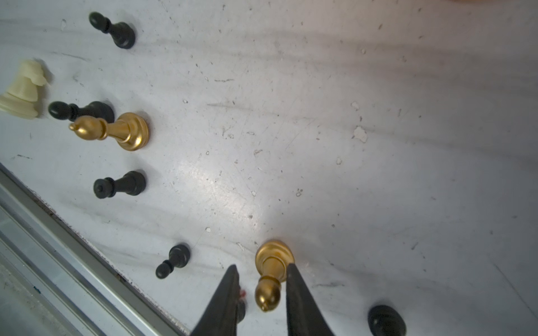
Q1. Which half, top or bottom, does the metal rail at (58, 247) occupy after the frame is given a three-quarter turn anticlockwise?
A1. top

Q2. To keep the metal rail at (58, 247) in the shot while discarding one half, right or left, which half goes?
A2. right

